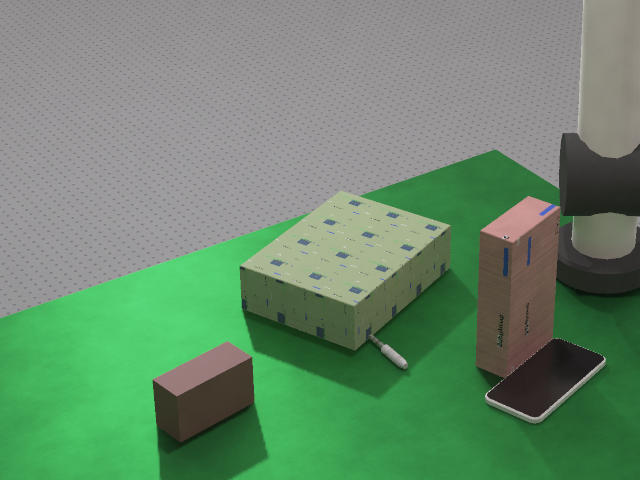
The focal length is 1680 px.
The distance from the camera to the spot at pixel <555, 150> minus the distance to the box seen at <516, 285> comes out to 2.1m.
The picture puts the block seen at <203, 391> at a depth of 1.8m.
Going straight from the box seen at <516, 285> to the spot at pixel <555, 150> covers 2.2m.
The depth of the spot at pixel <224, 103> is 4.2m.
In camera coordinates, the spot at pixel <282, 213> has a depth of 3.7m.
From the viewpoint of this photo, the phone seen at <545, 380> is 1.8m away.
Ranking the spot at pixel <580, 365> and the spot at pixel <52, 251> by depth, the farther comes out as the spot at pixel <52, 251>.
Measured from the camera, the spot at pixel <493, 207> is 2.2m away.
